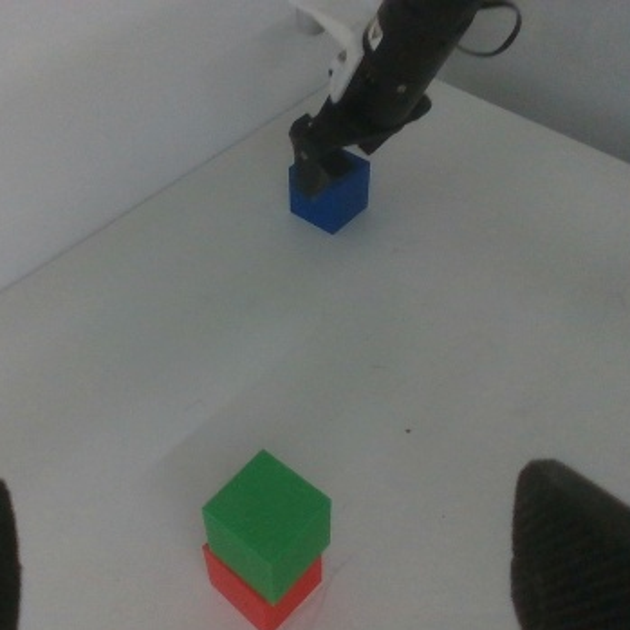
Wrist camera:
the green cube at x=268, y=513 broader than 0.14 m nope
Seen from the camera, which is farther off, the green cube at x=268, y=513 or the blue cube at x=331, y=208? blue cube
